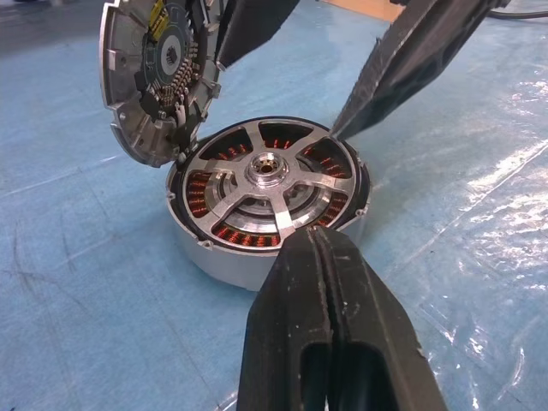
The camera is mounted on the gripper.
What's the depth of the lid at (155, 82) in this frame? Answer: That's 0.134 m.
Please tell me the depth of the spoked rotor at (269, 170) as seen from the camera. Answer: It's roughly 0.161 m from the lens.
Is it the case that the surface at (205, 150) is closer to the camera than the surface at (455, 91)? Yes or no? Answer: yes
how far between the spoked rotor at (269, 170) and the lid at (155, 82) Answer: It's about 0.062 m.
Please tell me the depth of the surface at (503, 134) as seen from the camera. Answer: Roughly 0.234 m from the viewpoint.
